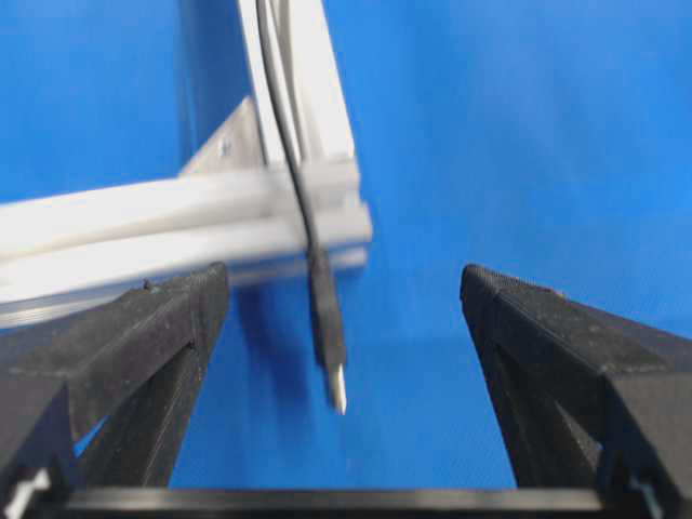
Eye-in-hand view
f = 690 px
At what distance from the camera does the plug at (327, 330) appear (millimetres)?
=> 214
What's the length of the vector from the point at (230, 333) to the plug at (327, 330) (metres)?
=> 0.037
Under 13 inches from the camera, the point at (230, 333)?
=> yes
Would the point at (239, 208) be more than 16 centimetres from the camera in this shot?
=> yes
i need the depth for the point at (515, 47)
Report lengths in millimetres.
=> 292
